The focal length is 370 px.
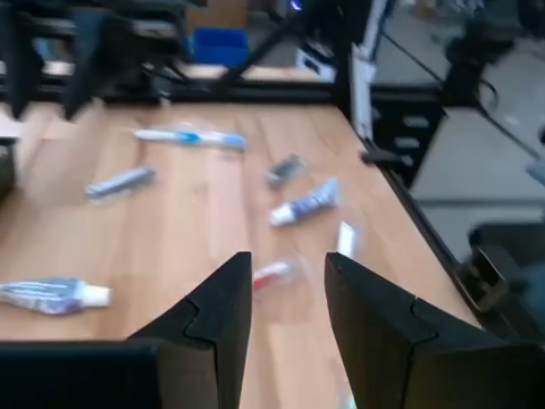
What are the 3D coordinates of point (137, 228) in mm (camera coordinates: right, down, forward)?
(-143, 26, 384)

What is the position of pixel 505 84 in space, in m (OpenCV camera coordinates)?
(2.060, -1.059, 3.322)

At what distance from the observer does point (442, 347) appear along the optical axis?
5.6 cm

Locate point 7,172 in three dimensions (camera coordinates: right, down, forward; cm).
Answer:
(-29.3, -3.6, 39.1)

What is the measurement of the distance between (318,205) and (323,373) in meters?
0.190

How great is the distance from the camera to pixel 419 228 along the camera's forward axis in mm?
433

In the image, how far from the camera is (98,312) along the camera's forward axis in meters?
0.302

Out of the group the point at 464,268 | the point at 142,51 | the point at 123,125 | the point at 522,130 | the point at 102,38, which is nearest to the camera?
the point at 102,38

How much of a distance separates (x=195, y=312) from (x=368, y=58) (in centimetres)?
62.4

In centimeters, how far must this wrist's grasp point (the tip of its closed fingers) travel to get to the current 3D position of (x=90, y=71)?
23.3

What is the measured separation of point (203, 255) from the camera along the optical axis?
1.201 ft

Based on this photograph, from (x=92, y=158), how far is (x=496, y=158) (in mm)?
2407

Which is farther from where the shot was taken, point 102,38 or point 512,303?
point 512,303

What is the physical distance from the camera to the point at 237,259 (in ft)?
0.329

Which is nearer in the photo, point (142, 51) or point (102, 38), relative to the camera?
point (102, 38)

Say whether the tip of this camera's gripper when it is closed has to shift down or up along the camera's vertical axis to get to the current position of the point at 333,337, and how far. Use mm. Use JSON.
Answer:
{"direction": "down", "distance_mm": 92}

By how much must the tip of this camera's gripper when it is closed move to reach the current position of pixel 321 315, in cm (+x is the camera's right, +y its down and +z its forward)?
(3.8, 7.8, 21.6)

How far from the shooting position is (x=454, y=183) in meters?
2.001

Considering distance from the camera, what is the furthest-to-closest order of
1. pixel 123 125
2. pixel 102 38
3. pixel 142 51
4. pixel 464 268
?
pixel 123 125 > pixel 464 268 > pixel 142 51 > pixel 102 38

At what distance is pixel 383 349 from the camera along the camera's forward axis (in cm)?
7.0

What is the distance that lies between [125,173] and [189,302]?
0.423 m

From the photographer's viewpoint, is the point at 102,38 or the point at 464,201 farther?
the point at 464,201

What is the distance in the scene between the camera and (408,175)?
30.27 inches

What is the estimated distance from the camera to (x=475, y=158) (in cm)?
224.4

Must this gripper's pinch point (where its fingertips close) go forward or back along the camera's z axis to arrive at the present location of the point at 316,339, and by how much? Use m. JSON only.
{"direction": "forward", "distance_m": 0.198}

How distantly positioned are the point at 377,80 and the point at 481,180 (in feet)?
5.383

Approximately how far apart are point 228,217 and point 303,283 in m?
0.117
